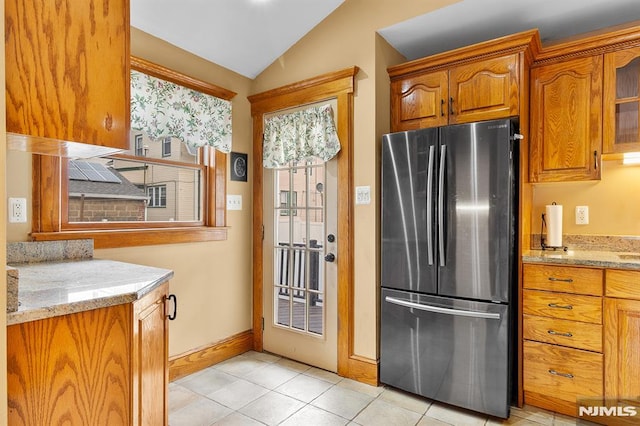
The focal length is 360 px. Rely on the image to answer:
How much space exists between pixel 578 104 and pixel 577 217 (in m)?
0.78

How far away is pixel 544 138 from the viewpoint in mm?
2367

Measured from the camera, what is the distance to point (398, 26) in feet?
8.13

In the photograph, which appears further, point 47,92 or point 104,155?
point 104,155

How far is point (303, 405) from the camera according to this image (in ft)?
7.48

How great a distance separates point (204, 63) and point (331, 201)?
4.78ft

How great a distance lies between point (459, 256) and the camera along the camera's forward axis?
2.20 meters

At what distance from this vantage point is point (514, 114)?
86.6 inches

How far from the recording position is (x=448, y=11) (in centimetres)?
231

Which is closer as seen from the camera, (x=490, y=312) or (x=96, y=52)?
(x=96, y=52)

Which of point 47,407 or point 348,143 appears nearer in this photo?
point 47,407

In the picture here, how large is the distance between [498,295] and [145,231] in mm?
2246

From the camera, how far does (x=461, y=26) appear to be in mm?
2471

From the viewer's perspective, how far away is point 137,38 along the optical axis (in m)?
2.37

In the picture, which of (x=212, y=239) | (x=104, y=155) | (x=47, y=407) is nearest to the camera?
(x=47, y=407)

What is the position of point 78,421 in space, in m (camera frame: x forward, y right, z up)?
(1.14, -0.76, -0.65)

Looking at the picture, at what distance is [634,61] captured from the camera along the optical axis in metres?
2.14

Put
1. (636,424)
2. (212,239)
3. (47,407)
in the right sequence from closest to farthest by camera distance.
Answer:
(47,407) → (636,424) → (212,239)

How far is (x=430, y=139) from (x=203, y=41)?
179 centimetres

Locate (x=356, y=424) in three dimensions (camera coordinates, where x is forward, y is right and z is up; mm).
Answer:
(2072, 209, -1211)

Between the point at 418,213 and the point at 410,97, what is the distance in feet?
2.84

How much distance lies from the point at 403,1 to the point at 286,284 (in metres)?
2.26

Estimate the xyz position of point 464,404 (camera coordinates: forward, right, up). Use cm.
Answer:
(216, 86, -115)
